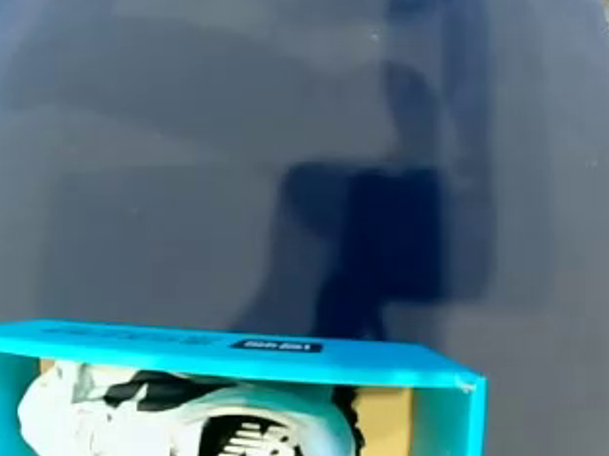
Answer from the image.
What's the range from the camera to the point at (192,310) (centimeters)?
About 33.4cm
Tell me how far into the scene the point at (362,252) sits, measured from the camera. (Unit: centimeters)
About 33.3cm
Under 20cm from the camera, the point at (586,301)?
No
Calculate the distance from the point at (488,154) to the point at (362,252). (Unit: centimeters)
About 14.7cm
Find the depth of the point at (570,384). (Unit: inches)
About 11.7in
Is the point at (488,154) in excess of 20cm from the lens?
Yes
